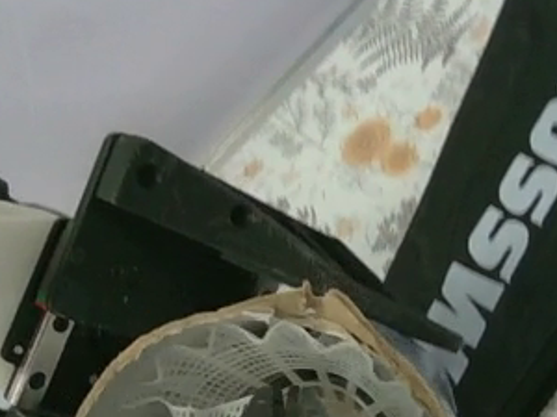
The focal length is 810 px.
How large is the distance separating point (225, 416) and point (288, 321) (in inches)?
1.09

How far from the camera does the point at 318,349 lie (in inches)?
5.05

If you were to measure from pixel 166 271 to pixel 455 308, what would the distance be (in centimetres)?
29.8

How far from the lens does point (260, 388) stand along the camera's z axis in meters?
0.136

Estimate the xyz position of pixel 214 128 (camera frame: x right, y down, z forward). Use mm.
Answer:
(-67, -81, 860)

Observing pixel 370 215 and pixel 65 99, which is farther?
pixel 65 99

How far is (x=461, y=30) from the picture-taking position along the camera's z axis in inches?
25.86

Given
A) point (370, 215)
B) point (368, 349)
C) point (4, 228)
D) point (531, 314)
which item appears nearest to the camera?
point (368, 349)

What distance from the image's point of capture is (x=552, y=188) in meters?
0.519

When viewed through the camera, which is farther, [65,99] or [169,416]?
[65,99]

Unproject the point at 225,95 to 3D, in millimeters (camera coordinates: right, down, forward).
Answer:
(-54, -113, 843)

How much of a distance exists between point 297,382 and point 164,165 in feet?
0.421

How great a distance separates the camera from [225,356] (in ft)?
0.441

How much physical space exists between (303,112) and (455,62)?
0.146 meters

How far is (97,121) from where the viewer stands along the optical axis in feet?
2.615

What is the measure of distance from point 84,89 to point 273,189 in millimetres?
216

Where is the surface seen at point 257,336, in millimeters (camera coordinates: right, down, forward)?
(-4, 21, 130)

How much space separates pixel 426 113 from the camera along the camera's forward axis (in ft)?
2.079

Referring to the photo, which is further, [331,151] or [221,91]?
[221,91]

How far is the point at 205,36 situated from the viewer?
2.625 ft

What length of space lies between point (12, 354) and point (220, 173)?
50.8 cm

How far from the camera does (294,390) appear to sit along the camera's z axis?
0.134 meters

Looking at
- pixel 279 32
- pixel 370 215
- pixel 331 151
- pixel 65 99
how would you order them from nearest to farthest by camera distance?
1. pixel 370 215
2. pixel 331 151
3. pixel 65 99
4. pixel 279 32
